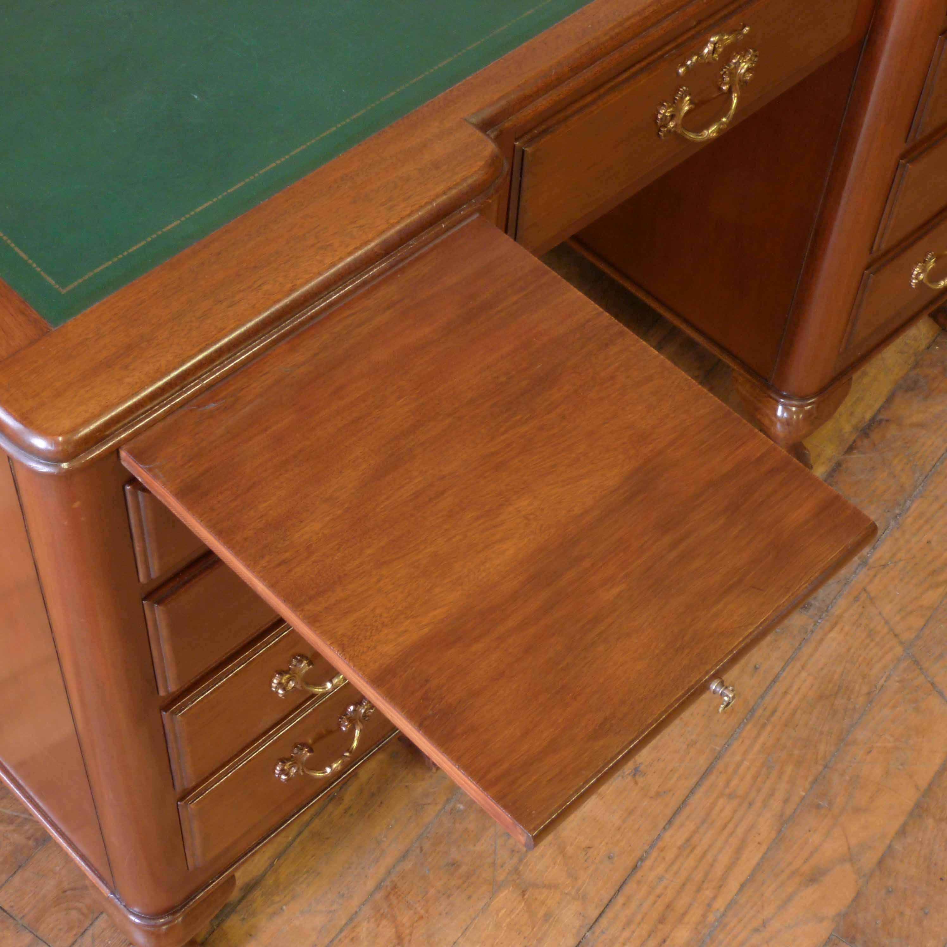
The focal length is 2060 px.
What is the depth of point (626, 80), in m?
1.79
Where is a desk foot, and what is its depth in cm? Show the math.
Pixel: (789, 412)
Opposite edges: (741, 400), (826, 420)
Size in the image = sqrt((826 - 741)^2 + (420 - 400)^2) = 87 px
Physical size ≈ 10.7 cm
Depth = focal length * physical size / size in the image = 2060 * 10.7 / 87 = 253.4 cm
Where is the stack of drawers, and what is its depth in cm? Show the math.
Pixel: (237, 695)
Opposite edges: (137, 485), (288, 814)
Size in the image = sqrt((288 - 137)^2 + (814 - 485)^2) = 362 px
Physical size ≈ 32.6 cm
Depth = focal length * physical size / size in the image = 2060 * 32.6 / 362 = 185.5 cm
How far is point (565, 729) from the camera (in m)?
1.42
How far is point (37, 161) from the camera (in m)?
1.62
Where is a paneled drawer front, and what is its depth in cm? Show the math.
Pixel: (260, 784)
Opposite edges: (185, 847), (369, 705)
Size in the image = sqrt((369 - 185)^2 + (847 - 705)^2) = 232 px
Physical size ≈ 22.3 cm
Depth = focal length * physical size / size in the image = 2060 * 22.3 / 232 = 198.0 cm
